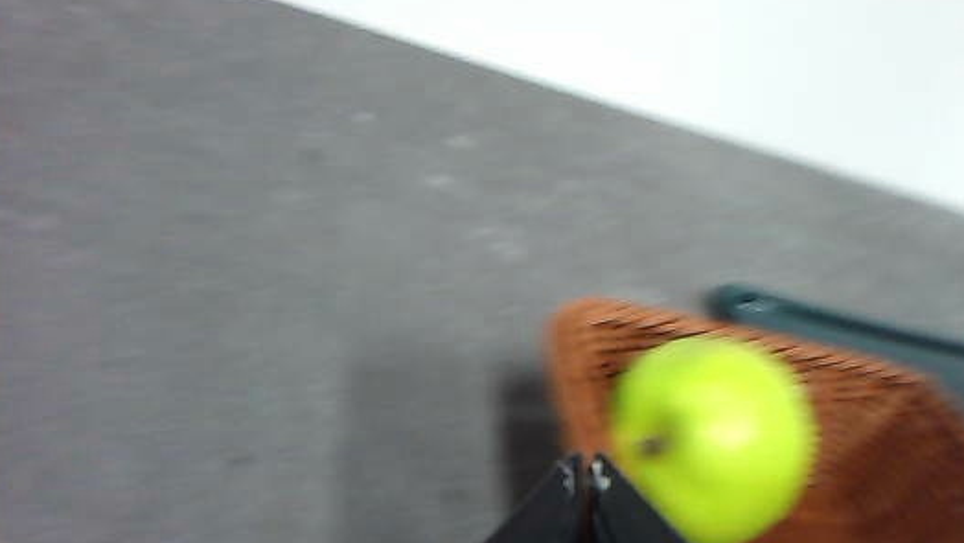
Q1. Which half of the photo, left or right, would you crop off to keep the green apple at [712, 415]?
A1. left

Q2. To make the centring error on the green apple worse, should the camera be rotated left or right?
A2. left

